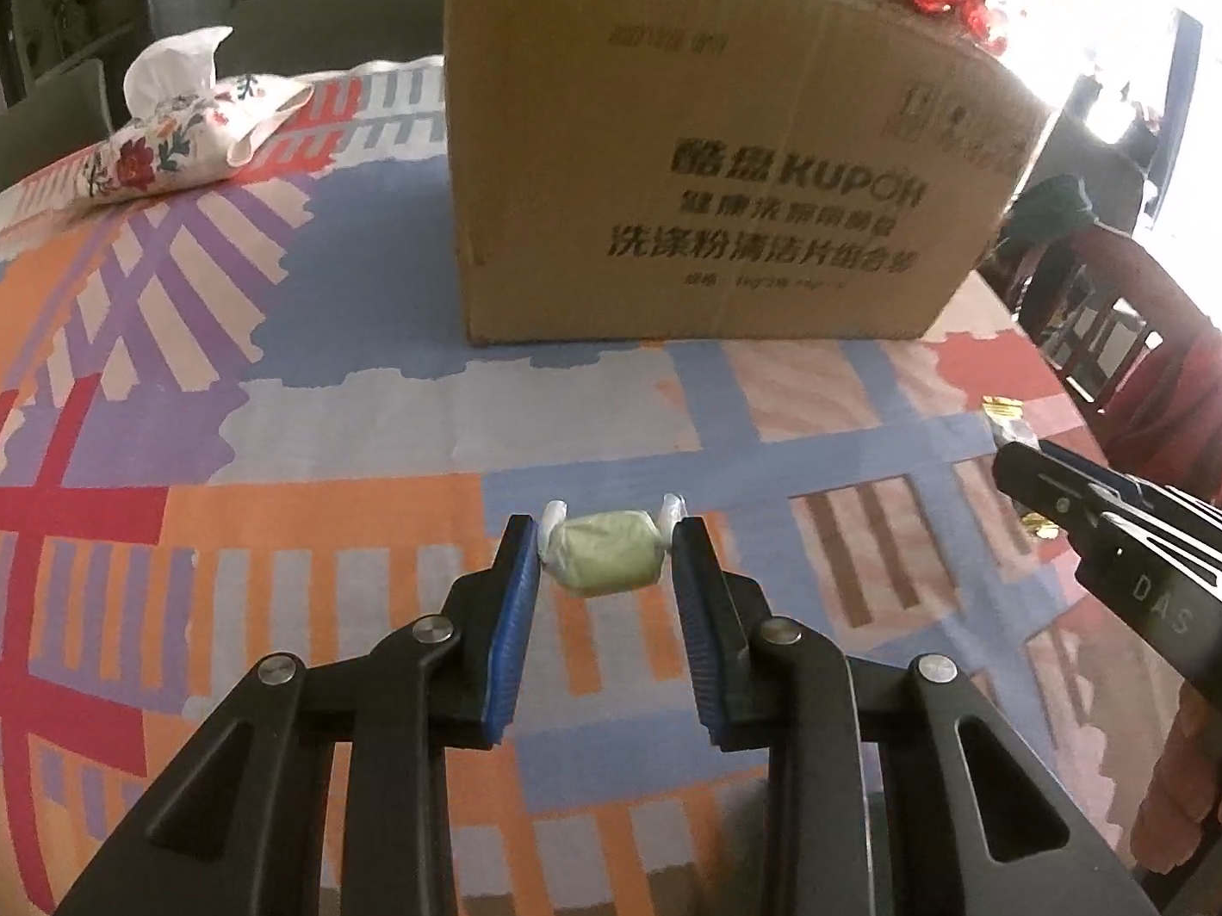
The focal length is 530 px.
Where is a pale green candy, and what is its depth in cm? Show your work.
Location: (604, 553)
Opposite edges: (597, 514), (610, 593)
Span in pixels = √((610 - 597)² + (593 - 514)²) = 80 px
Real span ≈ 1.8 cm
Depth = focal length × real span / span in pixels = 530 × 1.8 / 80 = 11.9 cm
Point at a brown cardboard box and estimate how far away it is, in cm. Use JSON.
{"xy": [690, 145], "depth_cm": 14.3}
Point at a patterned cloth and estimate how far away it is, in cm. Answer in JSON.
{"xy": [216, 429], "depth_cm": 16.6}
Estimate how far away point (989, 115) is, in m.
0.133
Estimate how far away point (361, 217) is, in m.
0.258
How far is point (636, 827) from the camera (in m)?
0.107
